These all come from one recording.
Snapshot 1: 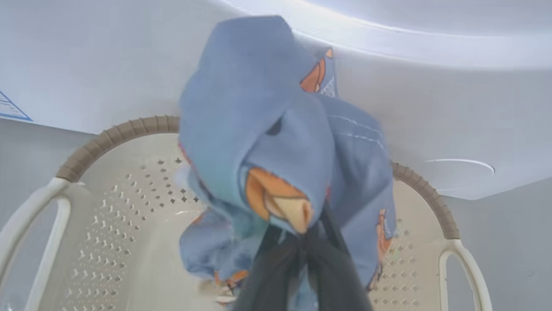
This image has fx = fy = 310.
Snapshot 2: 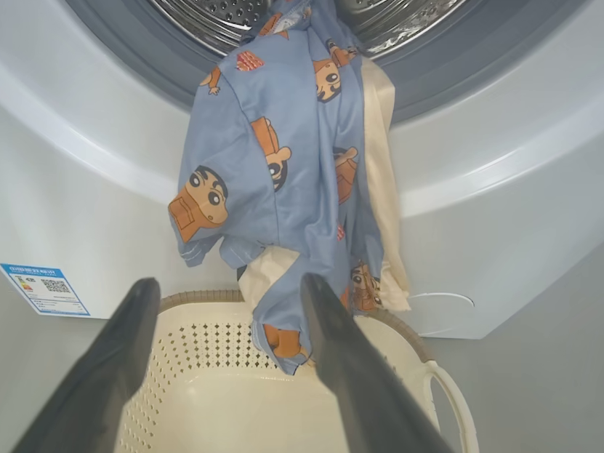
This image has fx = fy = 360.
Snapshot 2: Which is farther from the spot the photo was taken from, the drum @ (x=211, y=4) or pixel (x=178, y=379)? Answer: Of the drum @ (x=211, y=4) and pixel (x=178, y=379), the more distant from the viewpoint is the drum @ (x=211, y=4).
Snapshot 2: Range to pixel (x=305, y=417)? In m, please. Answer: Looking through the camera, pixel (x=305, y=417) is about 0.422m away.
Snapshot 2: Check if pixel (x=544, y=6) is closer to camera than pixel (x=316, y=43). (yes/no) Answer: Yes
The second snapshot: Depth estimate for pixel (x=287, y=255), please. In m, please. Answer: The scene depth at pixel (x=287, y=255) is 0.246m.
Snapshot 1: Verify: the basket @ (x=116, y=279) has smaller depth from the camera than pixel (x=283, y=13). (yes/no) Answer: No
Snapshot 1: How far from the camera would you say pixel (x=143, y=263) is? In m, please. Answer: The distance between the lens and pixel (x=143, y=263) is 0.314m.
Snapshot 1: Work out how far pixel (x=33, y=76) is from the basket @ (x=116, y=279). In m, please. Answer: Pixel (x=33, y=76) and the basket @ (x=116, y=279) sit about 0.180m from each other.
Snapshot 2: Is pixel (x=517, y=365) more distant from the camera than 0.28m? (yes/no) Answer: Yes
